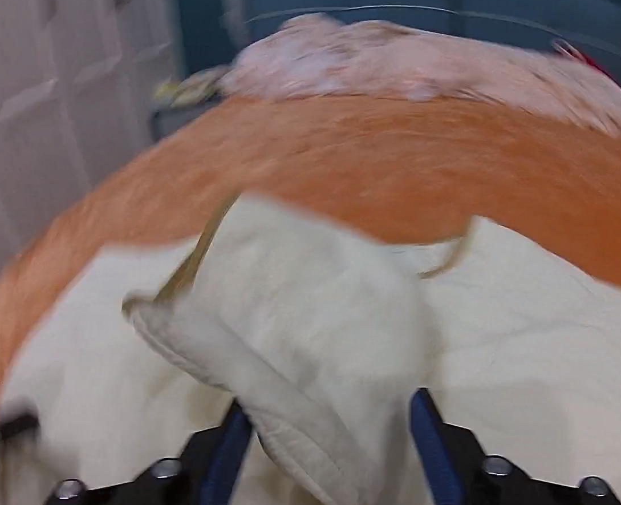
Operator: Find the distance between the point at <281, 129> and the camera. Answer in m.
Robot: approx. 0.711 metres
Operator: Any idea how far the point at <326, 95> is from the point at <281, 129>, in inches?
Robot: approx. 14.5 inches
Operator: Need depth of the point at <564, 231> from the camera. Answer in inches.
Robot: approx. 12.9 inches
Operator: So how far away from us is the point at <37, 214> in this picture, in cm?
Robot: approx. 92.6 centimetres
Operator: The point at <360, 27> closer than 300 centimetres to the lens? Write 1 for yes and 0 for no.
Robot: 1
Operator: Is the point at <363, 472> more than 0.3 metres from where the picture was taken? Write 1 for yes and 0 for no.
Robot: 0
